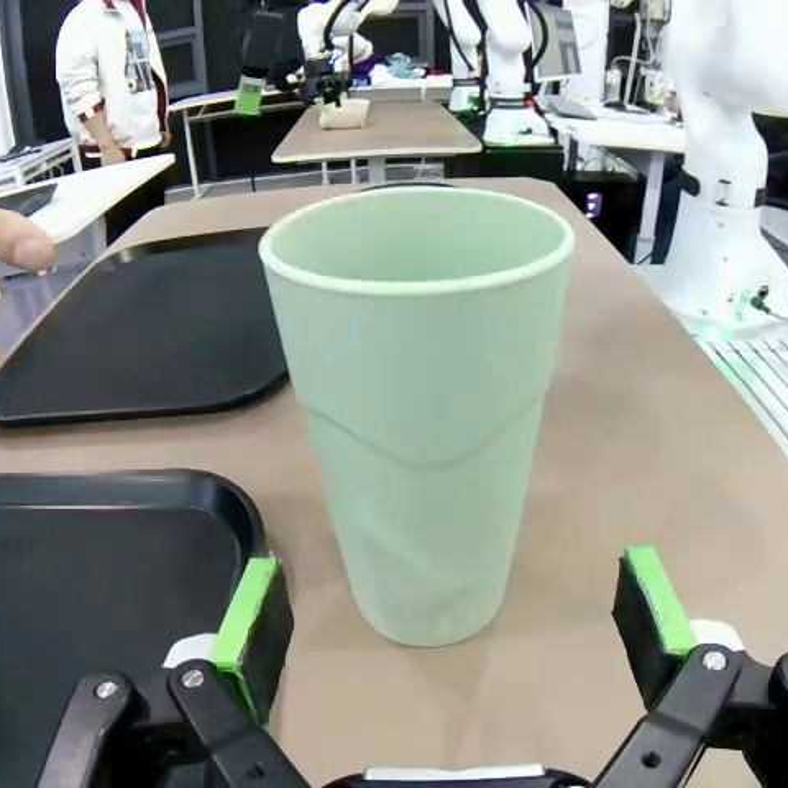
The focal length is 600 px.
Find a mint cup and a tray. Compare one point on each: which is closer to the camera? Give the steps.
Mint cup: pixel (417, 296), depth ≈ 12.4 cm
Tray: pixel (166, 329), depth ≈ 44.2 cm
Depths: 12.4 < 44.2
Closer to the camera: mint cup
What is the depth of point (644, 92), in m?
3.902
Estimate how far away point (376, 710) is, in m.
0.198
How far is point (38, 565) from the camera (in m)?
0.240
